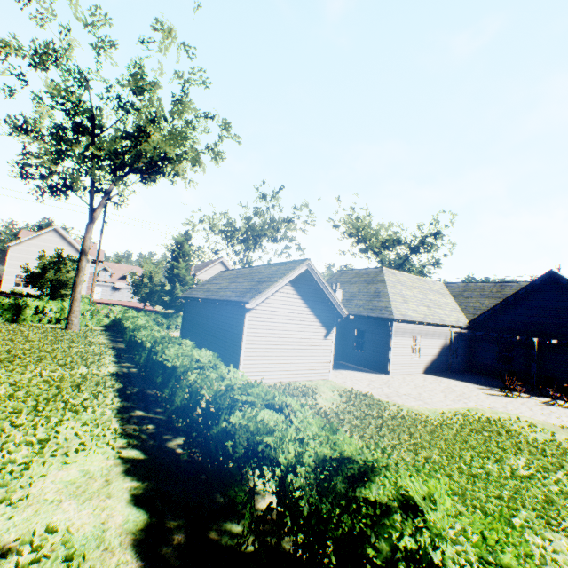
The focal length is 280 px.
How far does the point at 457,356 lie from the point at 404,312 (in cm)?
726

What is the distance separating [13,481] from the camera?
4.34 meters

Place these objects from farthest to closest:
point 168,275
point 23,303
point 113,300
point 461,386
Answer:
point 113,300
point 168,275
point 23,303
point 461,386

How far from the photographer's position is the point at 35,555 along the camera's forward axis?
331cm

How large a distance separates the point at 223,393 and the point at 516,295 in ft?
76.6

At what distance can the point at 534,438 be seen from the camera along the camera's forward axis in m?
9.27

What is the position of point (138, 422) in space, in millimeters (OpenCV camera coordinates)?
(-3631, 3432, 7062)

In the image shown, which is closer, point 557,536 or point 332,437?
point 332,437

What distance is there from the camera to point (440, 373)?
66.0 ft

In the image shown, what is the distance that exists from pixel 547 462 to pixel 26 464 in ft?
38.4

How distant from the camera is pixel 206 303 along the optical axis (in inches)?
652

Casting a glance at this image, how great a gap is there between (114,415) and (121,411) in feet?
1.11

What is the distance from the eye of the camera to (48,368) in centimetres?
985

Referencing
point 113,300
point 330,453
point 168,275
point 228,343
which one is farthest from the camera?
point 113,300

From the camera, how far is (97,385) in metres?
8.97

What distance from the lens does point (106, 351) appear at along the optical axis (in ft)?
47.9

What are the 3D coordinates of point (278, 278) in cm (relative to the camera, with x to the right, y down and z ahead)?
(-26, -26, 1266)

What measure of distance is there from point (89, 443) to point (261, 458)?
437cm

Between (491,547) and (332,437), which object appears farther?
(332,437)

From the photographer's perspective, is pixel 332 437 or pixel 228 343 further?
pixel 228 343

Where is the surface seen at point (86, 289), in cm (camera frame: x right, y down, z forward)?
(-3311, 97, 4762)

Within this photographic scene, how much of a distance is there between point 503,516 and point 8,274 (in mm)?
58843

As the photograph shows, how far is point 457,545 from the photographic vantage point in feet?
14.4
